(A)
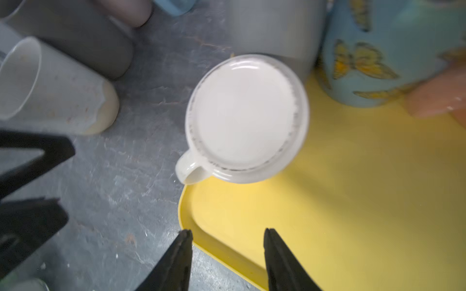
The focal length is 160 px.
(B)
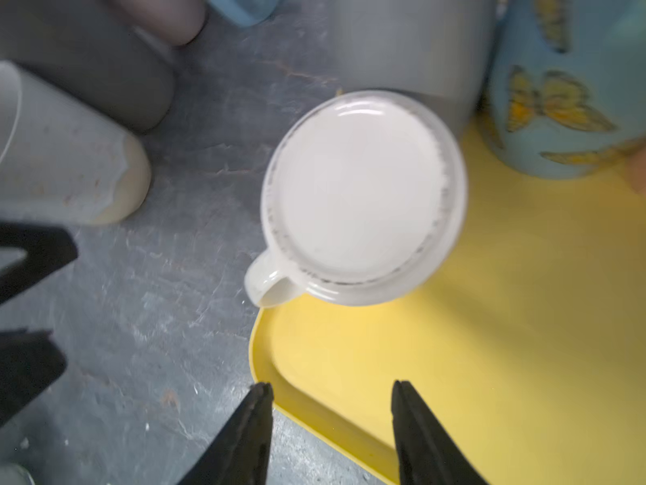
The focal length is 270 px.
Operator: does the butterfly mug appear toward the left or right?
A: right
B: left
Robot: A
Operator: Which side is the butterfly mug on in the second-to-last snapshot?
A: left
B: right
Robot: B
